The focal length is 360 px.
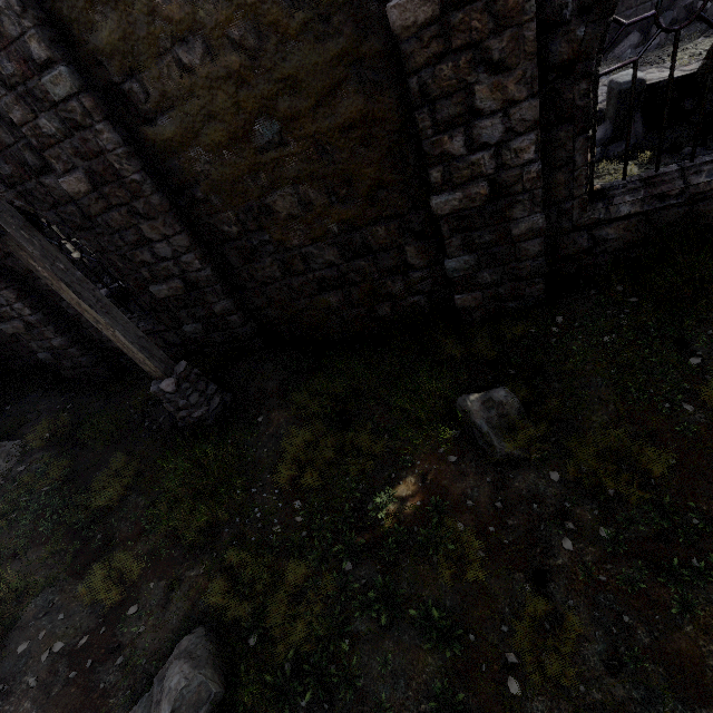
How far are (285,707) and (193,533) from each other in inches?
94.3

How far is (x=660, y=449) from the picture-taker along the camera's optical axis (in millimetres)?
3840

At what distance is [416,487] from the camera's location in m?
4.75

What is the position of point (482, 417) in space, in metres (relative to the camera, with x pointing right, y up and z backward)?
(1.71, -0.82, -4.81)

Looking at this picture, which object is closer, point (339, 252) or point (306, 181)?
point (306, 181)

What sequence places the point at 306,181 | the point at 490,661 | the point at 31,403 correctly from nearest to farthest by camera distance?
1. the point at 490,661
2. the point at 306,181
3. the point at 31,403

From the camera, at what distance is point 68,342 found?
832cm

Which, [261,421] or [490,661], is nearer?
[490,661]

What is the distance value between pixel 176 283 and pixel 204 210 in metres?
1.50

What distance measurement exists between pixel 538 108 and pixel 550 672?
5.63 m

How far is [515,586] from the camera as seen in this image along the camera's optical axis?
3.69 metres

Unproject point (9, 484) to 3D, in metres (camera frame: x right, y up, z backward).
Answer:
(-6.62, -2.43, -6.80)

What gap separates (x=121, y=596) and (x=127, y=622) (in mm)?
332

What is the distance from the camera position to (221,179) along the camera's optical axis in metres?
5.43

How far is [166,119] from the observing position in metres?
4.96

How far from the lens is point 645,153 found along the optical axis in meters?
7.38

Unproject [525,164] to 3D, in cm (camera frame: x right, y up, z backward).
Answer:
(206, 234, -434)

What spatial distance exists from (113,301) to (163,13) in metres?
7.39

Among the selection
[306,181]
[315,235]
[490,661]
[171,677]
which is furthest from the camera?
[315,235]

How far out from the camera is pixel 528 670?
3.17 metres

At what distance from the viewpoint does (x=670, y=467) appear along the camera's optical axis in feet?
12.0

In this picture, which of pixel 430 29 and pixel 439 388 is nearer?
pixel 430 29

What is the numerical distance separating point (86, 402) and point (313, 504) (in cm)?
707
